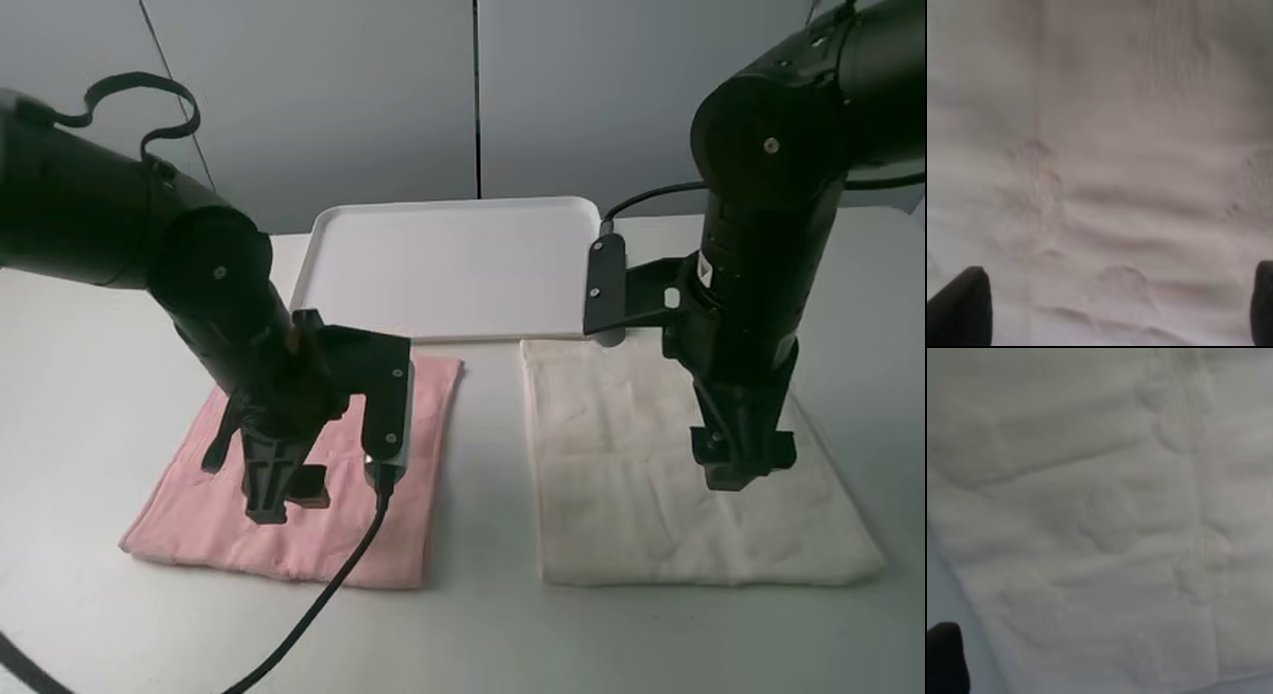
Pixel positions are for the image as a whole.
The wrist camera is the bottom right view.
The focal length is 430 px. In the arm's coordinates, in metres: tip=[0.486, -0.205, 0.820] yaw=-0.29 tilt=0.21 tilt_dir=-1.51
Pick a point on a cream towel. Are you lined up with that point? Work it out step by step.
Cream towel: at (1119, 514)
Going straight down, the gripper lands at: (1113, 489)
Gap right in the image ≈ 0.002 m
Gap up in the image ≈ -0.012 m
Image right, in the arm's axes = (cos(yaw), sin(yaw)) = (cos(-0.29), sin(-0.29)) = (0.958, -0.286)
Image up, in the arm's axes = (-sin(yaw), cos(yaw)) = (0.286, 0.958)
Move = gap right × image right + gap up × image up = 0.002 × (0.958, -0.286) + (-0.012) × (0.286, 0.958) = (-0.002, -0.012) m
New position = tip + move = (0.486, -0.205) + (-0.002, -0.012) = (0.484, -0.217) m
Distance to move = √((-0.002)² + (-0.012)²) = 0.012 m
Lined up (within 0.02 m)? 0.012 < 0.02, so yes
